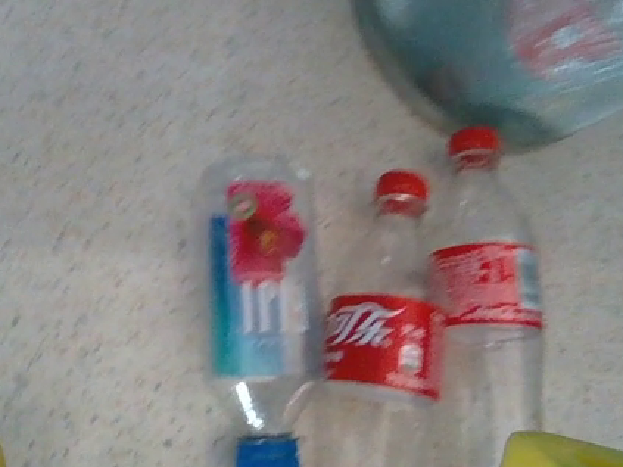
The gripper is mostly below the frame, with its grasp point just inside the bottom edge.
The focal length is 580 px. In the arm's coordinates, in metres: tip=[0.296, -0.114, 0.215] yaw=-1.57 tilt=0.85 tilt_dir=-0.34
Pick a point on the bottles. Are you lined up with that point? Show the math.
Bottles: pixel (382, 339)
Where the gripper would land if it went straight down: (105, 442)
Error right in the picture ≈ 0.121 m
Error up in the picture ≈ 0.048 m
Picture right, in the arm's axes = (cos(yaw), sin(yaw)) = (cos(-1.57), sin(-1.57)) = (0.001, -1.000)
Picture up, in the arm's axes = (-sin(yaw), cos(yaw)) = (1.000, 0.001)
Move = error right × picture right + error up × picture up = 0.121 × (0.001, -1.000) + 0.048 × (1.000, 0.001) = (0.048, -0.121) m
Goal = tip + move = (0.296, -0.114) + (0.048, -0.121) = (0.344, -0.235) m
Length of the move = √(0.048² + (-0.121)²) = 0.130 m
Lined up (within 0.02 m)? 0.130 ≥ 0.02, so no
